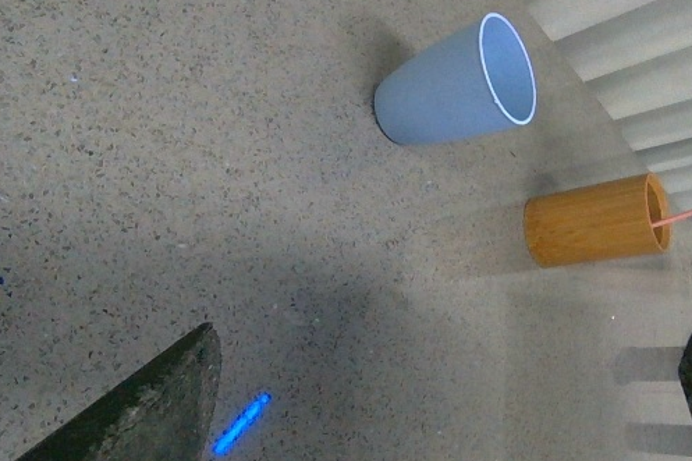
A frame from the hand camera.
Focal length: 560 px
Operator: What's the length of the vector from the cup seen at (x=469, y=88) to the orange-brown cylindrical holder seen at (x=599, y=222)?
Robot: 24.6 centimeters
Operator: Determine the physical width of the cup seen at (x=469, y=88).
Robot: 6.9 centimeters
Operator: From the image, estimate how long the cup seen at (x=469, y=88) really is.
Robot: 11.9 centimeters
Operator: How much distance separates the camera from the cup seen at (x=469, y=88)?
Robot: 35.9 centimeters
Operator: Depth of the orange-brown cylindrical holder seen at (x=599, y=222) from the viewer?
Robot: 53.8 centimeters
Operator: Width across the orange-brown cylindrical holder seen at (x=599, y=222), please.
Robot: 7.5 centimeters
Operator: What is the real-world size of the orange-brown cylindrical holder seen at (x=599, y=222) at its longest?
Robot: 14.2 centimeters
